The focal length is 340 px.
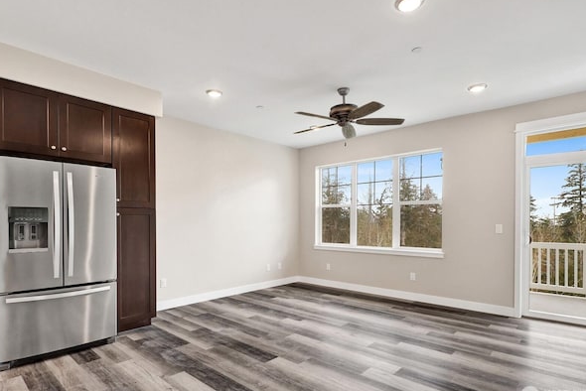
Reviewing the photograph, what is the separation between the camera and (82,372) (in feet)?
9.23

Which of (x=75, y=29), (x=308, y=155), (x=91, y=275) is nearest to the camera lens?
(x=75, y=29)

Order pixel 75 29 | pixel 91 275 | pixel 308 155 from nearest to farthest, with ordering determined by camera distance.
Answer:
pixel 75 29
pixel 91 275
pixel 308 155

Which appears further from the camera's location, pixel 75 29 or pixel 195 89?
pixel 195 89

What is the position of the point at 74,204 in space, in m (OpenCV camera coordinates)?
(-2.11, 0.09, 3.25)

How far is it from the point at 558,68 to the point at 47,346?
5.52m

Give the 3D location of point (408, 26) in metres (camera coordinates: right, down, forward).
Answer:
(0.90, -1.32, 2.62)

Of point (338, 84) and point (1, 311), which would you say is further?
point (338, 84)

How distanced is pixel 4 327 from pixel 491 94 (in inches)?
215

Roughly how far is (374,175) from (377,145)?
1.78 ft

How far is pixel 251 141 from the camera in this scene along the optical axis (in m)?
6.11

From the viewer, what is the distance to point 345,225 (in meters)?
6.39

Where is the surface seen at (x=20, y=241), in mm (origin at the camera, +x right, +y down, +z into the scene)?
(-2412, 409, 2977)

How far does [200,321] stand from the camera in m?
4.18

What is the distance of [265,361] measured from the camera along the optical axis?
3023 mm

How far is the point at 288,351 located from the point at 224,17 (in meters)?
2.97

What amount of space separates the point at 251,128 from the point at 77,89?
262 centimetres

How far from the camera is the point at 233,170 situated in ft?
18.9

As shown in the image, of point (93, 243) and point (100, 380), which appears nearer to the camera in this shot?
point (100, 380)

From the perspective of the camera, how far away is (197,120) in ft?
16.7

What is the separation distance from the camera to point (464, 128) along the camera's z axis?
4.82 m

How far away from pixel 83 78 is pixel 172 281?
2826 millimetres

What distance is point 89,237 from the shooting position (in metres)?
3.35
